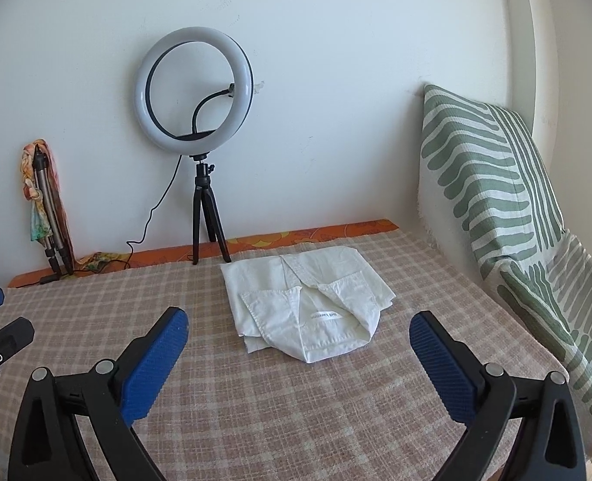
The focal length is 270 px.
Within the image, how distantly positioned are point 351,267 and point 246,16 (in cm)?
55.7

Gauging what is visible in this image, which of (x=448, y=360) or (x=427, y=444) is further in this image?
(x=427, y=444)

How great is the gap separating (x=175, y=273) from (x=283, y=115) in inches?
15.96

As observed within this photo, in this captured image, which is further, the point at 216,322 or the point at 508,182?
the point at 508,182

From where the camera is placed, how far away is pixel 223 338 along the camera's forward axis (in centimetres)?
36.4

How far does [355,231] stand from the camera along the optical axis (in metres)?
0.676

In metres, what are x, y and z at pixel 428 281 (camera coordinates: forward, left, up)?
(0.466, -0.254, -0.079)

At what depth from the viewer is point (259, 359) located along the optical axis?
1.077ft

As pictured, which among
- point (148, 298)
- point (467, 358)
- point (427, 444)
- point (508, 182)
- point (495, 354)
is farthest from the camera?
point (508, 182)

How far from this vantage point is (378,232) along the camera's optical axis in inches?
26.43

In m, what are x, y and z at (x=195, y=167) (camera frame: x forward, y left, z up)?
(0.535, 0.217, 0.157)

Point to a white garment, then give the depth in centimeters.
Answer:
(307, 304), 38.3 centimeters

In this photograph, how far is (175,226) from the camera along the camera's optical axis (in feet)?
1.906

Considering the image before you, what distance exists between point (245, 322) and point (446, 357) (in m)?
0.296

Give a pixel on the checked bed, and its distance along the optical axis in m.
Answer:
(296, 417), 0.249 m

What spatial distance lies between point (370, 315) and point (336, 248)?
18.2 cm

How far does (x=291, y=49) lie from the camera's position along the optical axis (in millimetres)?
475

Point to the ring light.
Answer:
[196, 91]

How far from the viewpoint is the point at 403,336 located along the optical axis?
35.1 cm

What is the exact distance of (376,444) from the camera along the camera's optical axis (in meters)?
0.212
